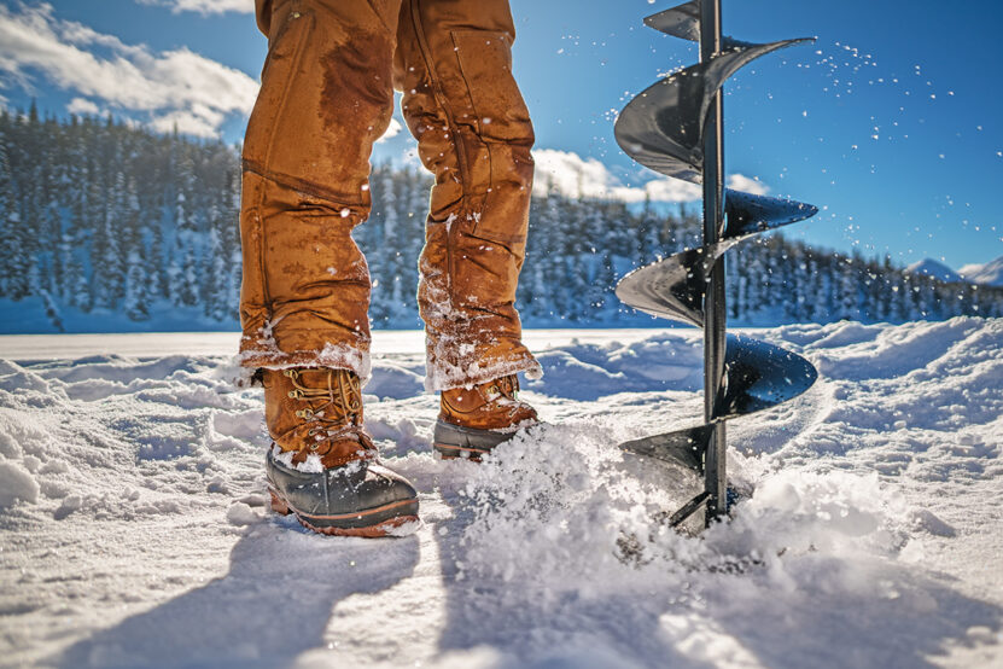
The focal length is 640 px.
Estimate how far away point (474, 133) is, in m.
1.180
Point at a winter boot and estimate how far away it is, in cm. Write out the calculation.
Pixel: (337, 453)
Endpoints: (279, 370), (374, 535)
Size in the image = √((374 − 279)² + (535 − 370)²) = 190 px
Actual size ≈ 26.1 cm
Distance = focal length × actual size ÷ size in the image = 640 × 26.1 ÷ 190 = 87.9 cm
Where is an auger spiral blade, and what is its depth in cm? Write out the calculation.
Pixel: (694, 265)
Endpoints: (636, 308), (786, 199)
Size in the image = √((786 − 636)² + (308 − 199)²) = 185 px
Actual size ≈ 22.6 cm
Distance = focal length × actual size ÷ size in the image = 640 × 22.6 ÷ 185 = 78.2 cm
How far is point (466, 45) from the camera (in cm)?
114.8
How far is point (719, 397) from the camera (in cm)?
73.8
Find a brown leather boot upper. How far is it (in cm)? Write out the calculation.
Pixel: (316, 414)
Endpoints: (262, 372), (373, 455)
Size in the image = √((373 − 262)² + (455 − 372)²) = 139 px
Actual size ≈ 19.6 cm
Distance = focal length × actual size ÷ size in the image = 640 × 19.6 ÷ 139 = 90.2 cm
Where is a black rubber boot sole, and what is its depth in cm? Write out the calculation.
Pixel: (353, 519)
Endpoints: (272, 510), (415, 521)
Size in the image = √((415 − 272)² + (521 − 510)²) = 143 px
Actual size ≈ 18.3 cm
Distance = focal length × actual size ÷ size in the image = 640 × 18.3 ÷ 143 = 81.9 cm
